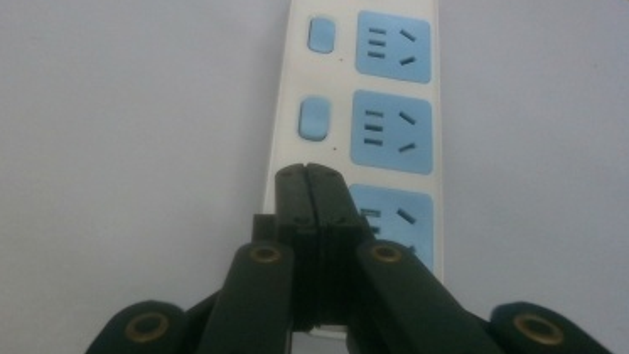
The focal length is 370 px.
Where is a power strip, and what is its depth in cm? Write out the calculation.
Location: (358, 125)
Edge pixels: (275, 123), (439, 123)
Apparent size = 439 − 275 = 164 px
Physical size ≈ 7.0 cm
Depth = focal length × physical size / apparent size = 370 × 7.0 / 164 = 15.8 cm
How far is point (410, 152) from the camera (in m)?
0.149
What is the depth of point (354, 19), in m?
0.168
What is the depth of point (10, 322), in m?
0.145
